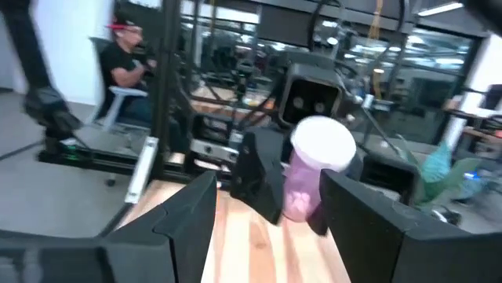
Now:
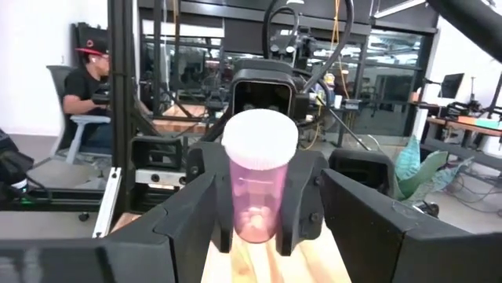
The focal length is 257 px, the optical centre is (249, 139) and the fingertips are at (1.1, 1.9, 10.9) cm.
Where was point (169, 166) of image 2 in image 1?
[219, 140]
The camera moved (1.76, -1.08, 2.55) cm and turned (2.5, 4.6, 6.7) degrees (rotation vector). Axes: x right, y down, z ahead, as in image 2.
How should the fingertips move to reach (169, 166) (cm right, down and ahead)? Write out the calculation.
Match in image 1: (219, 140)
Lens distortion: small
Corrected for the turn = (219, 140) rotated by (-2.5, -4.6, -6.7) degrees = (199, 156)
Shift in x = 199 − 169 = 30 px
Pixels from centre = 199 − 249 = -50 px
Depth = (focal length × move right − pixels from centre × move ahead) / shift = (257 × 1.76 − (-50) × 2.55) / 30 = (452.32 − (-127.5)) / 30 = 579.82 / 30 = 19.3 cm
Right of the camera = (x − centre x) × depth / focal length = (169 − 249) × 19.3 / 257 = -6.0 cm
Down from the camera = (y − centre y) × depth / focal length = (166 − 139) × 19.3 / 257 = 2.0 cm
From the fingertips = (right, down, depth) − fingertips = (-6.0, 2.0, 19.3) − (1.1, 1.9, 10.9) = (-7.1, 0.1, 8.4) cm
Would the fingertips close on that exact spot? no
